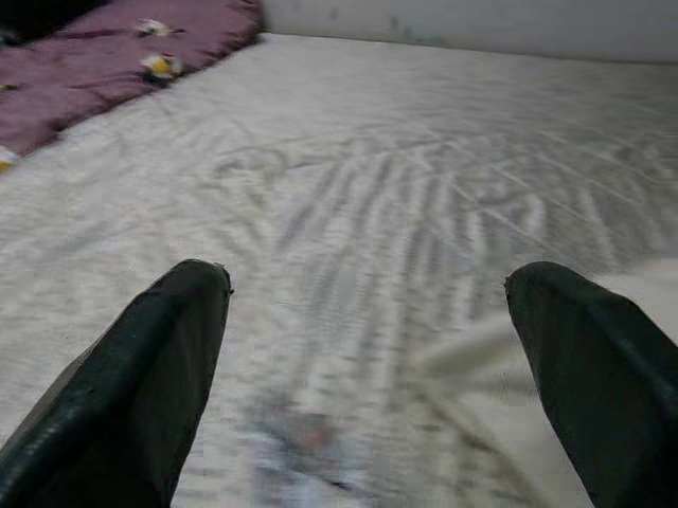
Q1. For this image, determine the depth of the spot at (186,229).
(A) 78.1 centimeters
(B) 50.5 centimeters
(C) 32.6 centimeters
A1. B

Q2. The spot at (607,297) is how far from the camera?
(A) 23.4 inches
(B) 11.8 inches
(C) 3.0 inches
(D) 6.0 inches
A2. C

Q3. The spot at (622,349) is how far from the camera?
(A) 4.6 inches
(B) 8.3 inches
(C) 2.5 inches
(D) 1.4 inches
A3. C

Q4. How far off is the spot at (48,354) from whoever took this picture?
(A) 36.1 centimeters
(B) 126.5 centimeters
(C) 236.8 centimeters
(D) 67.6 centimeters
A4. A

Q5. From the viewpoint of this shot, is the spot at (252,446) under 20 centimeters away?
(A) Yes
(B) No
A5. B

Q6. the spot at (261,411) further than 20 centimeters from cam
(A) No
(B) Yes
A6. B

